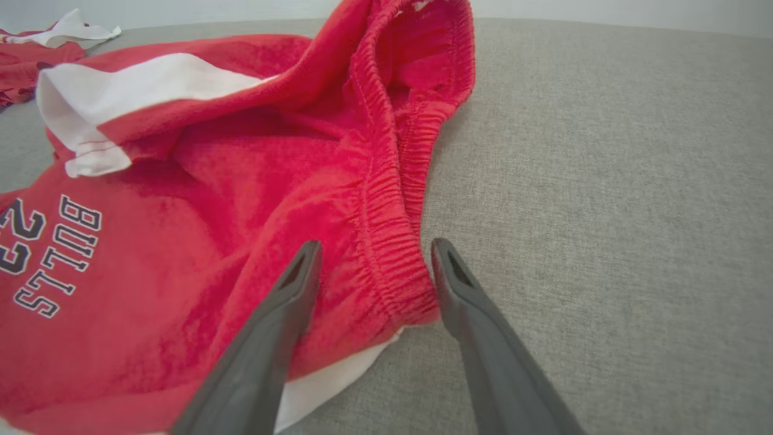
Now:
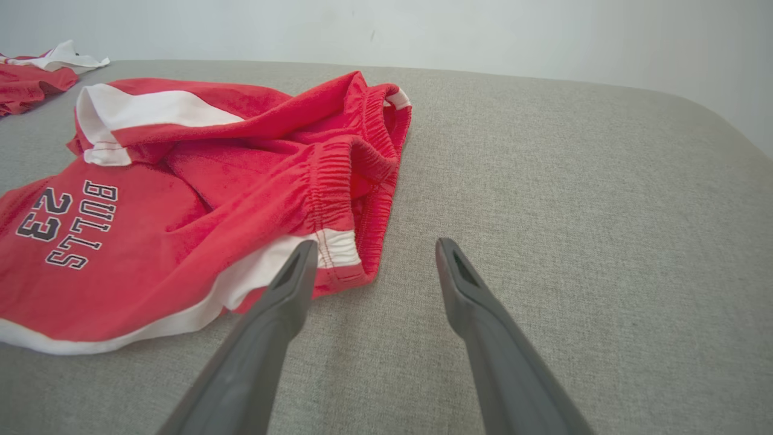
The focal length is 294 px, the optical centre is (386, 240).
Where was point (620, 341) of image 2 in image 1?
out of view
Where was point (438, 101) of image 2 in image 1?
[541, 67]
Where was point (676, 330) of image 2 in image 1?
out of view
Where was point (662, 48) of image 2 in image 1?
out of view
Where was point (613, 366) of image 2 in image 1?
out of view
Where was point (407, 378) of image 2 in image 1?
out of view
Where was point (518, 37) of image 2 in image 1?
out of view
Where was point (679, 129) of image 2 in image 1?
out of view
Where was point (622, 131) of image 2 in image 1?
out of view
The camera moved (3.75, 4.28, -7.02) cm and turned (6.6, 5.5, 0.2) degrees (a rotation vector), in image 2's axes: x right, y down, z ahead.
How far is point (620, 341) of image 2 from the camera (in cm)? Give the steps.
Same point in image 1: out of view, so can't triangulate
Depth by eye: about 14.5 cm
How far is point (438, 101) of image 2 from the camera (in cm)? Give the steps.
Same point in image 1: (541, 67)
Lens distortion: small
With the camera's turn undone = (541, 67) rotated by (-6.6, -5.5, -0.2) degrees = (499, 116)
Disparity in x = 499 - 438 = 61 px
Pixels from centre = 499 - 386 = 113 px
Depth = (focal length * move right - pixels from centre * move ahead) / disparity = (294 * 3.75 - 113 * (-7.02)) / 61 = (1102.5 - (-793.26)) / 61 = 1895.76 / 61 = 31.1 cm
